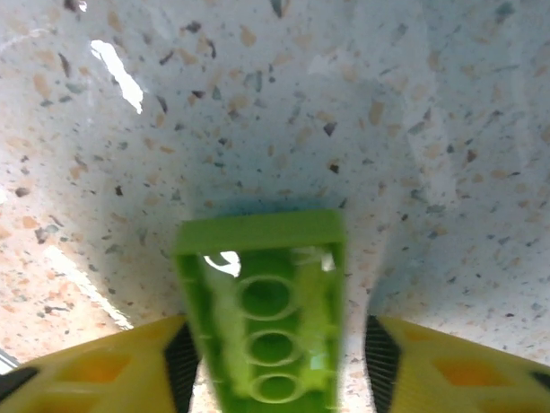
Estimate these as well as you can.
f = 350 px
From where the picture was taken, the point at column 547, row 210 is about 7.8 cm away.
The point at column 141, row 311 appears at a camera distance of 8.8 cm.
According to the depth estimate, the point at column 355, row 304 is 9.1 cm from the camera.
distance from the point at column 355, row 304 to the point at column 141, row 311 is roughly 5.5 cm
